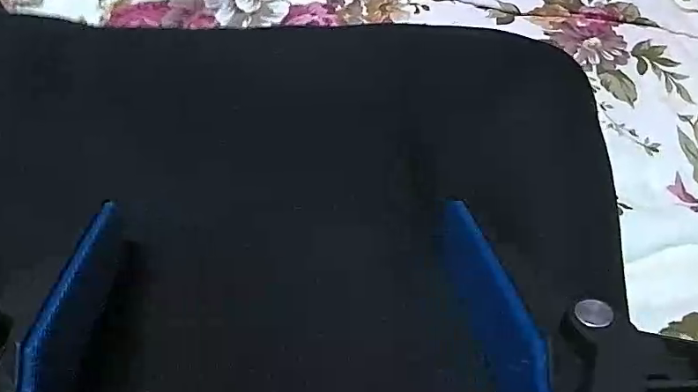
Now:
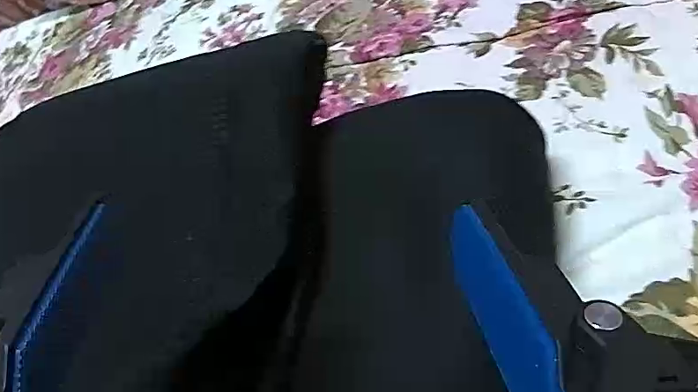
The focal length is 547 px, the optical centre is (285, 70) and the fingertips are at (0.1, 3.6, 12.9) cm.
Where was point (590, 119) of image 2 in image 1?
[622, 123]
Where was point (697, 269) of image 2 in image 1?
out of view
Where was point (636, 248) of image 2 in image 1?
[671, 272]
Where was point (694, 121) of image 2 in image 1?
out of view
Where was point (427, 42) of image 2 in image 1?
out of view
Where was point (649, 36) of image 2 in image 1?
[680, 62]
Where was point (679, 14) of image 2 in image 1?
out of view
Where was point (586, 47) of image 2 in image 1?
[617, 51]
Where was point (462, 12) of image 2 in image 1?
out of view
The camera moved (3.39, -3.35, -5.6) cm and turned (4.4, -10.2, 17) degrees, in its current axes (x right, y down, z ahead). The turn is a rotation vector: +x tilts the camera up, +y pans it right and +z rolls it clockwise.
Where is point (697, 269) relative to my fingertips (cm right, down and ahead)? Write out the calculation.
Same point in image 1: out of view, so can't triangulate
Depth ≈ 14.1 cm
Right of the camera ≈ 14.4 cm
Down from the camera ≈ 7.0 cm
Offset = (right, down, depth) − fingertips = (14.4, 7.0, 14.1) − (0.1, 3.6, 12.9) = (14.3, 3.4, 1.2) cm
Would the fingertips close on that exact spot? no
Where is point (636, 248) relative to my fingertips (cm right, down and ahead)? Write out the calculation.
Same point in image 1: (671, 272)
Lens distortion: too large to triangulate
Depth ≈ 16.2 cm
Right of the camera ≈ 12.8 cm
Down from the camera ≈ 6.5 cm
Offset = (right, down, depth) − fingertips = (12.8, 6.5, 16.2) − (0.1, 3.6, 12.9) = (12.7, 2.9, 3.3) cm
Would the fingertips close on that exact spot? no
